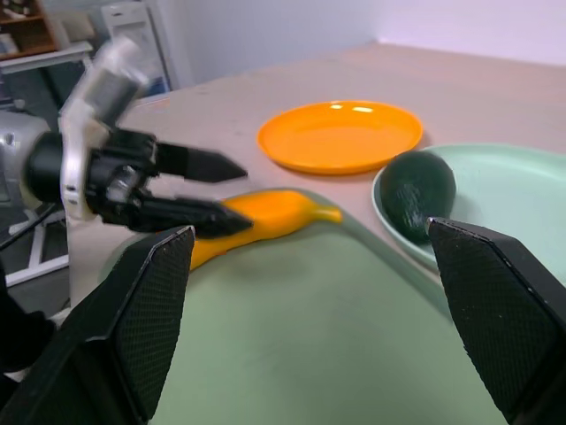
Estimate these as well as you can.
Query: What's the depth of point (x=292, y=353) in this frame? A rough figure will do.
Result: I'd say 205 mm.
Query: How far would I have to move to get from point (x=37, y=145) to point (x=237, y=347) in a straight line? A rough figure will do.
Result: ~184 mm
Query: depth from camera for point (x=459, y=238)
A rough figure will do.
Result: Roughly 86 mm.
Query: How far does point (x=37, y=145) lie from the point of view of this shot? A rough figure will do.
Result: About 227 mm.
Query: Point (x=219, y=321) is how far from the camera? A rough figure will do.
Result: Somewhere near 229 mm.
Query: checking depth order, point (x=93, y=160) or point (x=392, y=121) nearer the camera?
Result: Point (x=93, y=160) is closest.
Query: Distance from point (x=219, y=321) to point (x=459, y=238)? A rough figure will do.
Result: They're about 178 mm apart.
